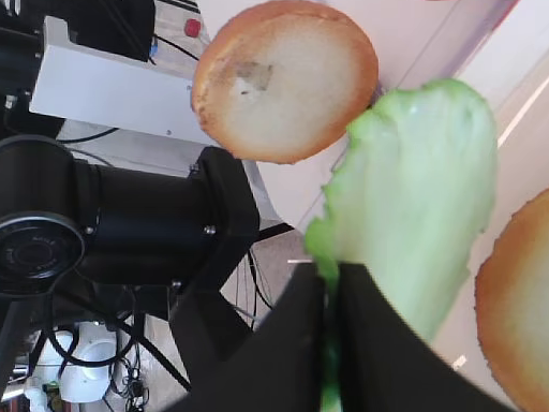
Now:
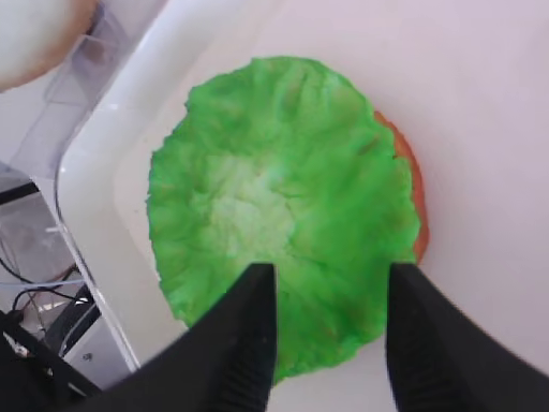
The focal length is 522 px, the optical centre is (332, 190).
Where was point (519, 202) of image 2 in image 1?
out of view
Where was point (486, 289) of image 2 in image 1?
out of view
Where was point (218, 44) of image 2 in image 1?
[501, 117]
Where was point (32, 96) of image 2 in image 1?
[314, 165]
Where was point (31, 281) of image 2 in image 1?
hidden
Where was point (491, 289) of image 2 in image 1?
out of view
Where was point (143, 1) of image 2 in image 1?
[420, 77]
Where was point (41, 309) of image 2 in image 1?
hidden
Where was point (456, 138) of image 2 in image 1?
out of view
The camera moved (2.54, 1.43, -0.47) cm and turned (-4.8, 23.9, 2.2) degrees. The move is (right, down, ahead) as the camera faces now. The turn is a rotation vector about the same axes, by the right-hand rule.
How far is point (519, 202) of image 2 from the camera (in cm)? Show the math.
Same point in image 1: out of view, so can't triangulate
Depth ≈ 17.4 cm
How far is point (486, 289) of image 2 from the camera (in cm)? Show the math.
Same point in image 1: out of view, so can't triangulate
Depth ≈ 17.9 cm
